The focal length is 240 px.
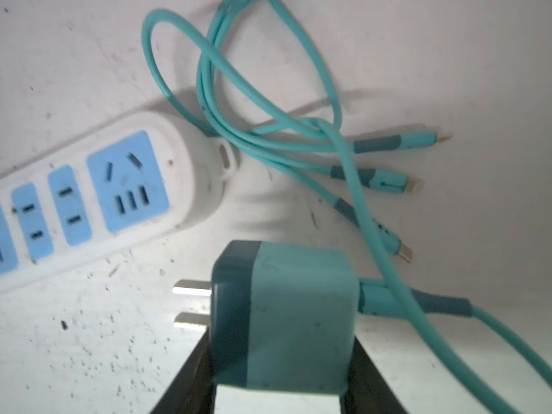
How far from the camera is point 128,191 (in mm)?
107

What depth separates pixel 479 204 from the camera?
0.341ft

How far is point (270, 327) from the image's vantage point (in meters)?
0.072

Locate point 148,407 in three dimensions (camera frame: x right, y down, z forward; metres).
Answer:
(-0.077, 0.112, 0.151)

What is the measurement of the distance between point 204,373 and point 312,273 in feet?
0.141

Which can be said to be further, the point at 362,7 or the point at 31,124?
the point at 31,124

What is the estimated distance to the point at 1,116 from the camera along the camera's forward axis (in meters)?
0.154

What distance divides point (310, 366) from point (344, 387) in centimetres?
1.2

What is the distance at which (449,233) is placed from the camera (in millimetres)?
107

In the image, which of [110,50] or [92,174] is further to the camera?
[110,50]

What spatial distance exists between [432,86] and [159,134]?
0.117 m

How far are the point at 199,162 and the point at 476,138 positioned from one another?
118 millimetres

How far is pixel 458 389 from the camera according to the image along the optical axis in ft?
0.370

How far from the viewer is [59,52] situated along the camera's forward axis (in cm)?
14.1

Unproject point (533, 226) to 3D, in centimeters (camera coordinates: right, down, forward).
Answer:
(10.7, 0.8, 10.1)

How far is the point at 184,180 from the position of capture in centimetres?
10.2

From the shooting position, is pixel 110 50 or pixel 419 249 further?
pixel 110 50

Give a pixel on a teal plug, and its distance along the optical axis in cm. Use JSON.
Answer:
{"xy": [281, 310], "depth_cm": 7.1}
